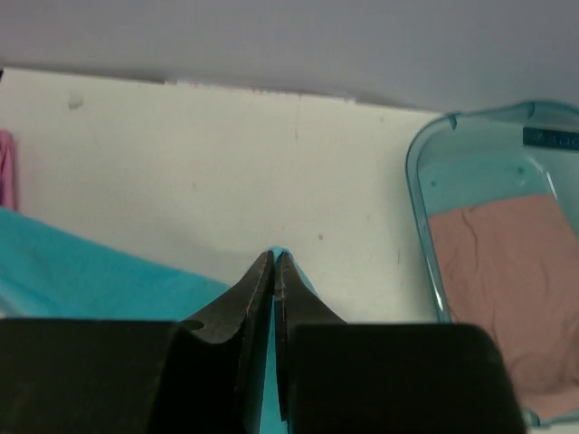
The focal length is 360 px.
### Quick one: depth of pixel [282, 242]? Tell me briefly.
Pixel [282, 242] sits 51.4 cm from the camera.

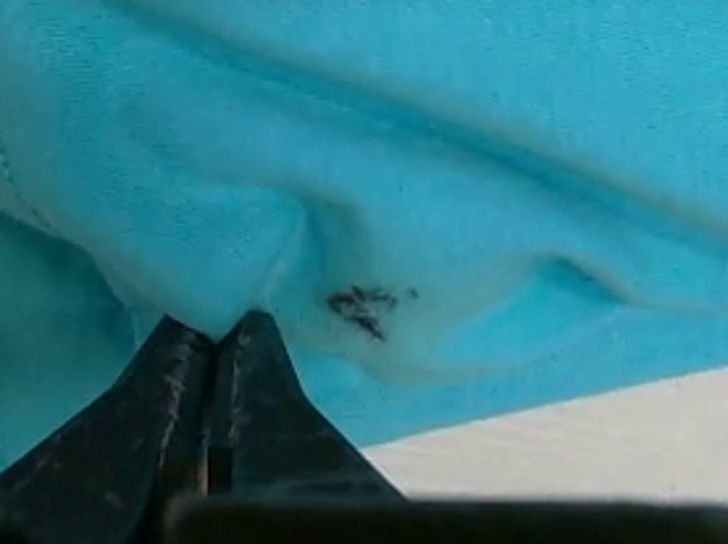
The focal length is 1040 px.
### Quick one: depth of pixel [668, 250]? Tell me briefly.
Pixel [668, 250] sits 15.7 cm from the camera.

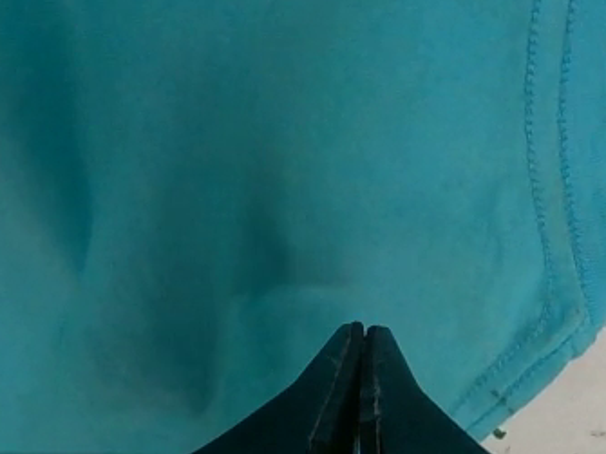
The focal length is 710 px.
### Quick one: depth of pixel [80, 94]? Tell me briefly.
Pixel [80, 94] sits 14.5 cm from the camera.

